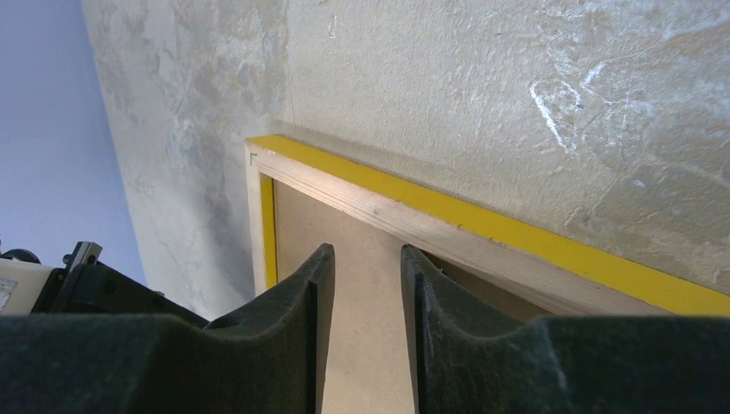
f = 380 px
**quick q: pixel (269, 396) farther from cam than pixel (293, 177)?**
no

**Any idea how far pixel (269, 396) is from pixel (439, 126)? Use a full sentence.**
The distance of pixel (269, 396) from pixel (439, 126) is about 4.2 inches.

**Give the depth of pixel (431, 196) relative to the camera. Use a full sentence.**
The distance from the camera to pixel (431, 196) is 5.6 inches.

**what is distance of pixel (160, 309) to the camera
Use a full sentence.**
In camera coordinates, pixel (160, 309) has a depth of 9.1 inches.

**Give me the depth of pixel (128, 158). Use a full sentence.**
The camera depth at pixel (128, 158) is 17.8 inches.

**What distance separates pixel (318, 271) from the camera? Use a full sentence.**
In this image, the depth of pixel (318, 271) is roughly 4.7 inches.

